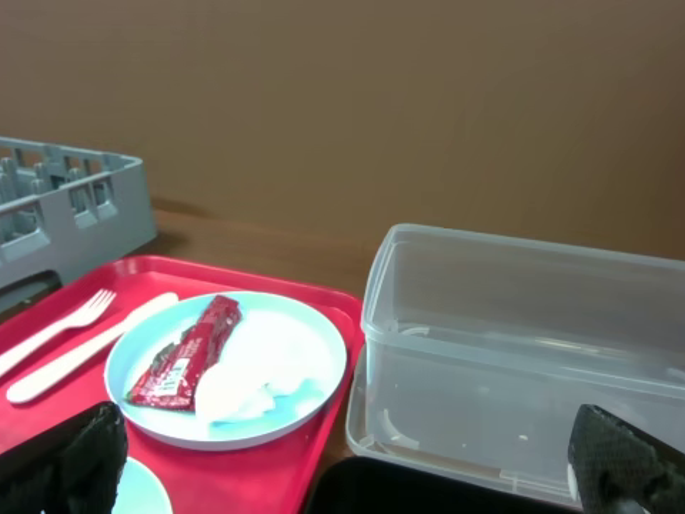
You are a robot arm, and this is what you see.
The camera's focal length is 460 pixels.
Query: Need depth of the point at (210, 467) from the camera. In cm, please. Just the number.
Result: 29.4
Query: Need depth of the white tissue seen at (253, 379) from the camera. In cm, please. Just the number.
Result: 35.0
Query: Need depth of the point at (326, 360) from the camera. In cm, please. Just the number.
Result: 38.1
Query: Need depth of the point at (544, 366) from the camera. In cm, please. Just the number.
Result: 25.1
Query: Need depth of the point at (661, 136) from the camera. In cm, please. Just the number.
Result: 50.2
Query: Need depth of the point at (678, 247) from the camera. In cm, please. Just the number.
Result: 54.5
